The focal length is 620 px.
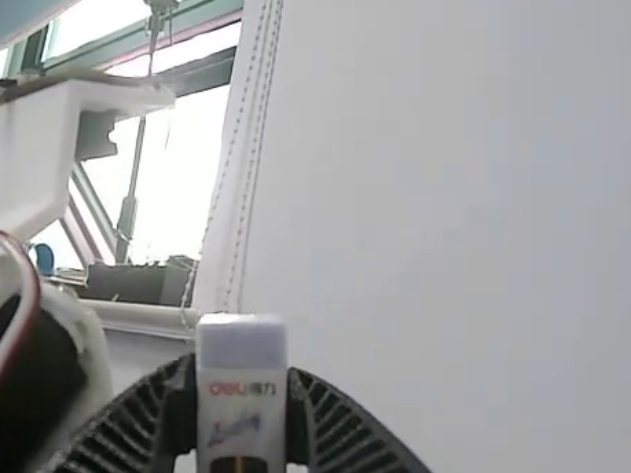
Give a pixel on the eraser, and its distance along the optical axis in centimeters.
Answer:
(241, 458), 12.3 centimeters

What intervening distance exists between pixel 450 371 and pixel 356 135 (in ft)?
0.792

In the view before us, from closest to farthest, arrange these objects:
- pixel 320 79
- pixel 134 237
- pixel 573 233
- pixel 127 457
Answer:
pixel 127 457, pixel 573 233, pixel 320 79, pixel 134 237

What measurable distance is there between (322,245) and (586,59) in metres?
0.268

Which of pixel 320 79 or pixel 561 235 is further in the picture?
pixel 320 79

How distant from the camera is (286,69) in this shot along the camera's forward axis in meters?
0.683

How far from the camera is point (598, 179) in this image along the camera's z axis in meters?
0.456

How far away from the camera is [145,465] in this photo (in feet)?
0.309

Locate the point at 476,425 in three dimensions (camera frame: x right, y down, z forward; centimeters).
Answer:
(11.9, 14.0, 46.5)

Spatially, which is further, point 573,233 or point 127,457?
point 573,233

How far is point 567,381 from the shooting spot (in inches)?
17.13

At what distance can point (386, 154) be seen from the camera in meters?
0.574

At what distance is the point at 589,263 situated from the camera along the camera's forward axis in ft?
1.464

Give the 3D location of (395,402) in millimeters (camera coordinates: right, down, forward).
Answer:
(65, 136, 511)

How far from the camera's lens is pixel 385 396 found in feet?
1.699

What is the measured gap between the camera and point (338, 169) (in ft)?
1.991

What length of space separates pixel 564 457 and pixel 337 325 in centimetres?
21.4
